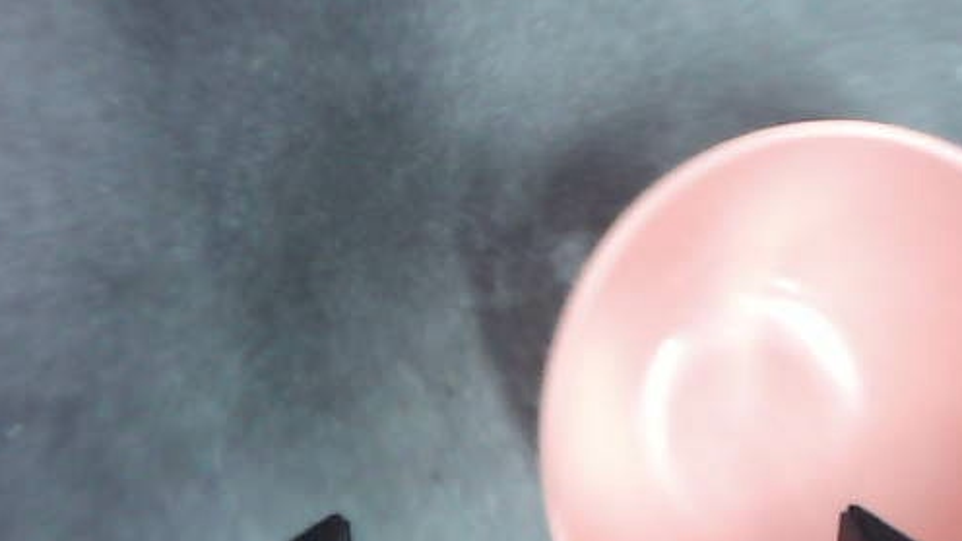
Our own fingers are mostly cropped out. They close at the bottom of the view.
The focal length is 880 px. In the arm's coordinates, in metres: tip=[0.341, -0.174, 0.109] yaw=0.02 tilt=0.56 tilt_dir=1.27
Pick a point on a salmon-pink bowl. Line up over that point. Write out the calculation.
Salmon-pink bowl: at (836, 315)
Where the gripper would land: (571, 526)
Gap right in the image: about 0.073 m
Gap up in the image: about 0.047 m
Image right, in the arm's axes = (cos(yaw), sin(yaw)) = (cos(0.02), sin(0.02)) = (1.000, 0.020)
Image up, in the arm's axes = (-sin(yaw), cos(yaw)) = (-0.020, 1.000)
Move = gap right * image right + gap up * image up = 0.073 * (1.000, 0.020) + 0.047 * (-0.020, 1.000) = (0.072, 0.048) m
Goal = tip + move = (0.341, -0.174) + (0.072, 0.048) = (0.413, -0.126) m
Distance to move = sqrt(0.072^2 + 0.048^2) = 0.087 m
Already lined up (within 0.02 m)? 0.087 >= 0.02, so no
